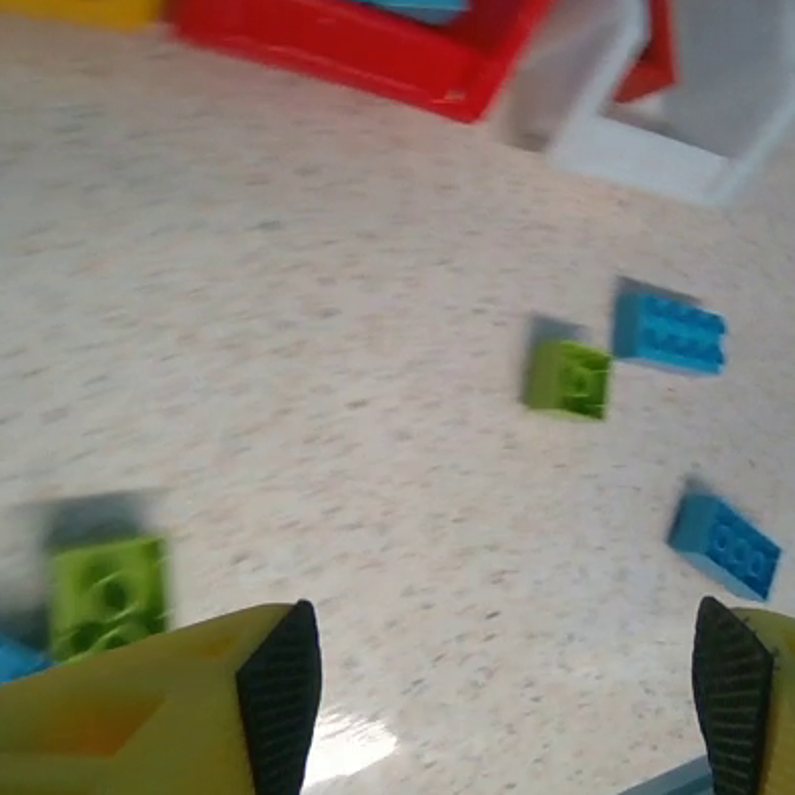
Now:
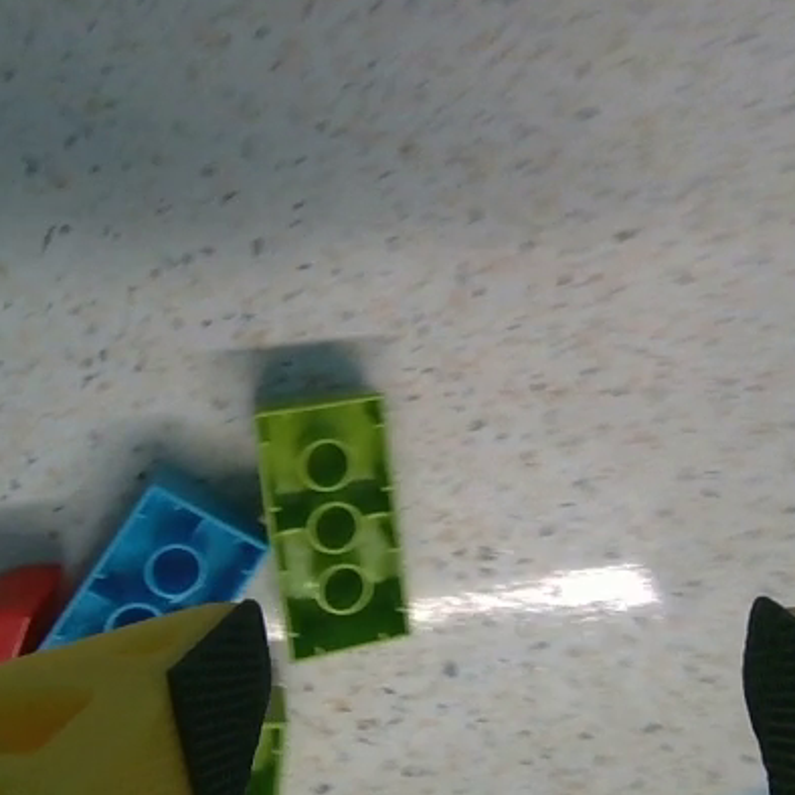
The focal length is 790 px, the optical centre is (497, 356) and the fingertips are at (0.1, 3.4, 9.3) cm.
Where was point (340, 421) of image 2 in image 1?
[123, 561]
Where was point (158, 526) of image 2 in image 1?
out of view
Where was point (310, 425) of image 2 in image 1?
[97, 566]
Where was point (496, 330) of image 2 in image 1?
[255, 480]
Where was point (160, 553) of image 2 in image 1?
out of view
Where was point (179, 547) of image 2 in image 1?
out of view
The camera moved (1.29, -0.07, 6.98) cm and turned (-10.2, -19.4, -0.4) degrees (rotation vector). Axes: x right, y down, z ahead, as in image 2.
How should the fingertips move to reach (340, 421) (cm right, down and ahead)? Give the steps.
Same point in image 1: (123, 561)
Lens distortion: small
With the camera's turn undone = (123, 561) rotated by (10.2, 19.4, 0.4) degrees = (420, 402)
Disparity in x = 420 - 340 = 80 px
Pixels from centre = 420 - 497 = -77 px
Depth = (focal length * move right - pixels from centre * move ahead) / disparity = (790 * 1.29 - (-77) * 6.98) / 80 = (1019.1 - (-537.46)) / 80 = 1556.56 / 80 = 19.5 cm
Right of the camera = (x - centre x) * depth / focal length = (340 - 497) * 19.5 / 790 = -3.9 cm
Down from the camera = (y - centre y) * depth / focal length = (421 - 356) * 19.5 / 790 = 1.6 cm
Offset = (right, down, depth) - fingertips = (-3.9, 1.6, 19.5) - (0.1, 3.4, 9.3) = (-4.0, -1.8, 10.2) cm
Between the fingers? no
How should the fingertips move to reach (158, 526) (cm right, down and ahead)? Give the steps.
Same point in image 1: out of view, so can't triangulate
Depth by eye ~ 18.3 cm
Right of the camera = (x - centre x) * depth / focal length = (158 - 497) * 18.3 / 790 = -7.9 cm
Down from the camera = (y - centre y) * depth / focal length = (526 - 356) * 18.3 / 790 = 3.9 cm
Offset = (right, down, depth) - fingertips = (-7.9, 3.9, 18.3) - (0.1, 3.4, 9.3) = (-8.0, 0.5, 9.0) cm
Between the fingers? no
